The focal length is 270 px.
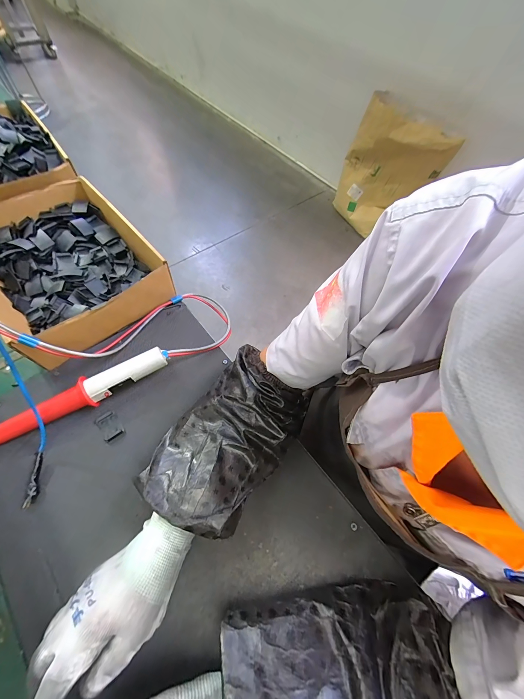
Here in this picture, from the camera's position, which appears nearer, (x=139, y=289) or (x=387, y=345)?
(x=387, y=345)

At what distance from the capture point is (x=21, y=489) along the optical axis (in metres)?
0.326

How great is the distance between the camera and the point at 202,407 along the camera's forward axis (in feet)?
1.083

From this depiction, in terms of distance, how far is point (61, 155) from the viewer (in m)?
0.544

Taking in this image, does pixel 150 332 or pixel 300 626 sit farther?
pixel 150 332

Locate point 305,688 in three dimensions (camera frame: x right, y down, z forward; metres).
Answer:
(0.036, 0.277, 0.225)

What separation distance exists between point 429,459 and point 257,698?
0.760 feet

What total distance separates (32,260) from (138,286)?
21.7cm

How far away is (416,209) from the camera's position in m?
0.178

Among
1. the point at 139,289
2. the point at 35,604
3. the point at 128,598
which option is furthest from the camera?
the point at 139,289

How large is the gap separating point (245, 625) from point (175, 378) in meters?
0.287

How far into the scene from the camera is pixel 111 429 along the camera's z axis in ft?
1.200

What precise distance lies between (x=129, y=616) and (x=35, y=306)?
1.447 feet

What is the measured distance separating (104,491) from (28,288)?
1.144 feet

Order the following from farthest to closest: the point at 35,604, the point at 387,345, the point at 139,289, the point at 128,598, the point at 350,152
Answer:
the point at 350,152 > the point at 139,289 > the point at 35,604 > the point at 128,598 > the point at 387,345

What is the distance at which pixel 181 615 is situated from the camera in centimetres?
28.2

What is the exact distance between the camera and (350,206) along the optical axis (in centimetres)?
168.3

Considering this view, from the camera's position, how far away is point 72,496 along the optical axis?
0.330 metres

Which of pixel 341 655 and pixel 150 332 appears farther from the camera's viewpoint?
pixel 150 332

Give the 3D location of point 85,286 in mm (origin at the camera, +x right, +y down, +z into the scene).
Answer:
(-292, -104, 455)

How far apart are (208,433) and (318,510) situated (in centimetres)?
16.8

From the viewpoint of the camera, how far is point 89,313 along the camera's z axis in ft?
1.214

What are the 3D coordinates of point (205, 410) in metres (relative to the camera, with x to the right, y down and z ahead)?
(-0.067, 0.073, 0.328)
